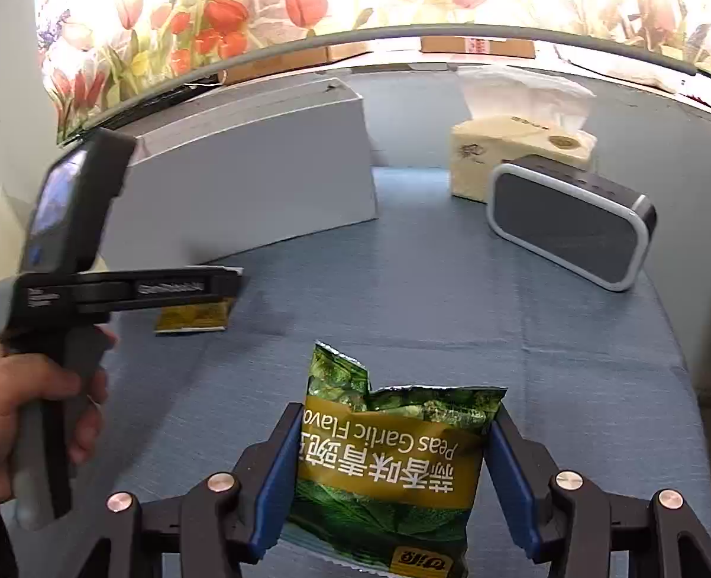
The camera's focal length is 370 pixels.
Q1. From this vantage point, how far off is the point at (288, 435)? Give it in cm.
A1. 9.4 cm

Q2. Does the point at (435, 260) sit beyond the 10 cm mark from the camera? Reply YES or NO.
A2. YES

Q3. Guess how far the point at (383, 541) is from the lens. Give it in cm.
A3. 8.4 cm

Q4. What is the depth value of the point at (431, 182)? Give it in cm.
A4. 40.0 cm

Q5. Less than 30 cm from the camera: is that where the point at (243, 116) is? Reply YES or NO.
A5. NO

